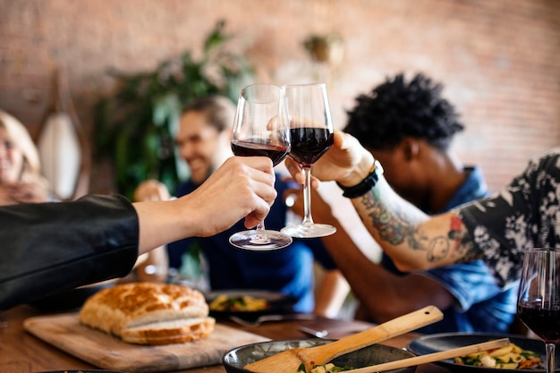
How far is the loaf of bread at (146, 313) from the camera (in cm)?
160.6
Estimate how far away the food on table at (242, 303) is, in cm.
192.2
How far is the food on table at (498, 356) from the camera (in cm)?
128.2
